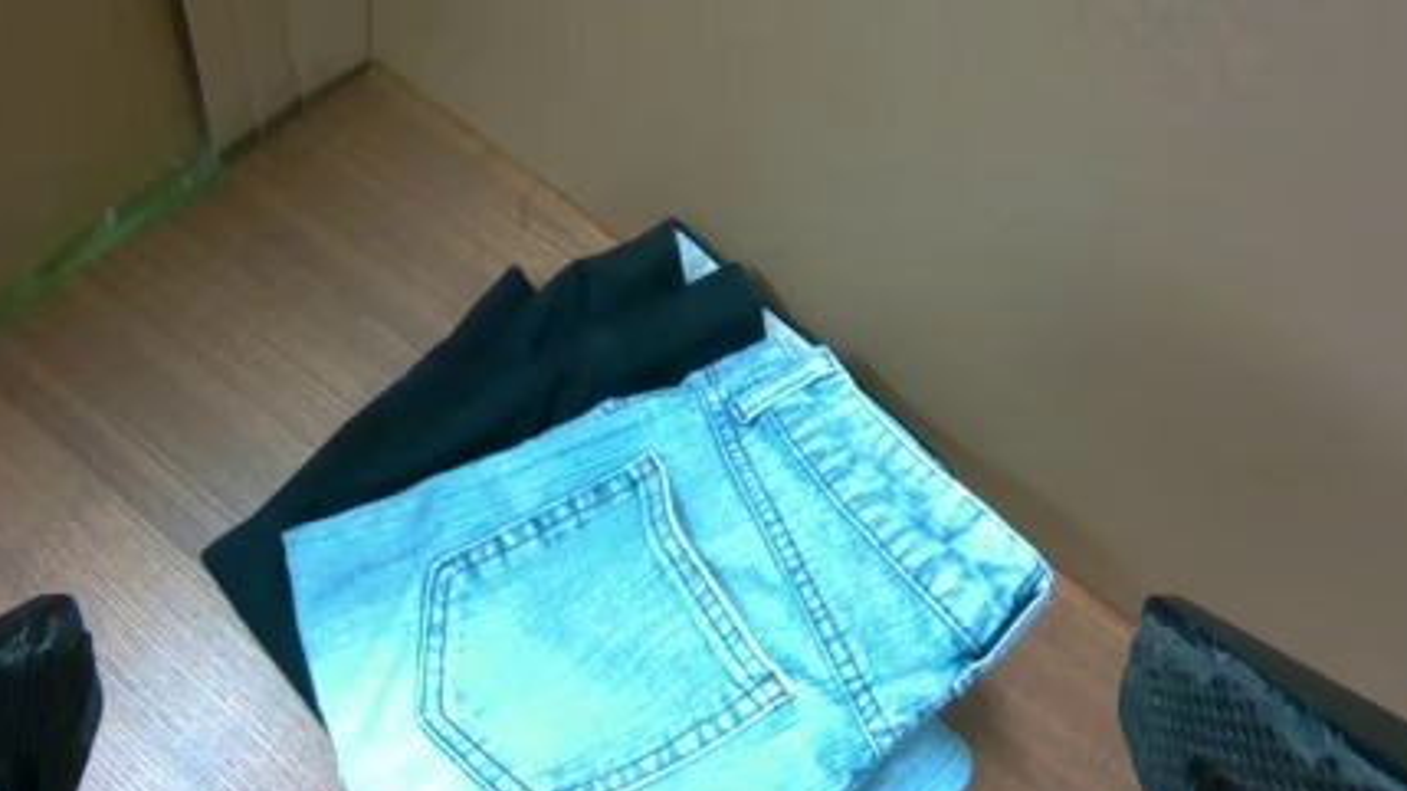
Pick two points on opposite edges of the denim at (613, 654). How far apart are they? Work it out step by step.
Real span ≈ 26.6 cm
Edges: (343, 770), (976, 499)
Apparent span = √((976 - 343)² + (770 - 499)²) = 689 px
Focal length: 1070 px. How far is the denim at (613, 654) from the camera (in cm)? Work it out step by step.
Depth = focal length · real span / apparent span = 1070 · 26.6 / 689 = 41.3 cm
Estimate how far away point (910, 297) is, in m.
0.479
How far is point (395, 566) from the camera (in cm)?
44.6
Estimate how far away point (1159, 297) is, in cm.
38.9
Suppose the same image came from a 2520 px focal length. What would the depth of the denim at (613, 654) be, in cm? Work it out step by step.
Depth = focal length · real span / apparent span = 2520 · 26.6 / 689 = 97.3 cm
